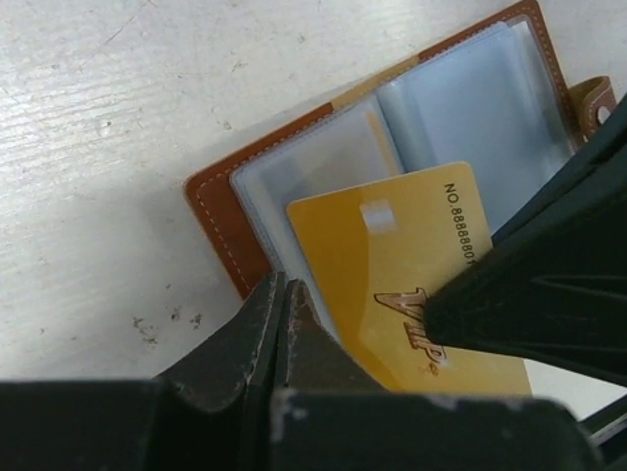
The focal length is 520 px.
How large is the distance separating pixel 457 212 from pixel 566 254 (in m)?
0.028

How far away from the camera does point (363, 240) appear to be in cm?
15.0

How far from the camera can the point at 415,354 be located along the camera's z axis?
0.161m

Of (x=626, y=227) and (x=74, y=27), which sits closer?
(x=626, y=227)

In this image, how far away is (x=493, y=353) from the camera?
0.154m

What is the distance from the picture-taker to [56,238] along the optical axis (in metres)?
0.155

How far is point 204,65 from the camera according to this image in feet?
0.544

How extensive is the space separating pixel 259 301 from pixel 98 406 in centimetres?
8.7

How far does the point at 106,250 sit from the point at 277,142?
65 millimetres

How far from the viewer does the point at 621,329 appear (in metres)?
0.128

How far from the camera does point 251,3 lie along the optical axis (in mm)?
169

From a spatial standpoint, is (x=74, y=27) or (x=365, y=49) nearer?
(x=74, y=27)

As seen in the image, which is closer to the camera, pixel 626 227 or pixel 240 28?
pixel 626 227

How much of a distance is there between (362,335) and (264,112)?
0.261 ft

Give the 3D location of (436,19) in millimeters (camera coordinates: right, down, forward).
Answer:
(46, -81, 195)

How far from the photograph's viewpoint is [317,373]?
81 millimetres

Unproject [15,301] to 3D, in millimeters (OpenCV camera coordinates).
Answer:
(-89, 20, 153)
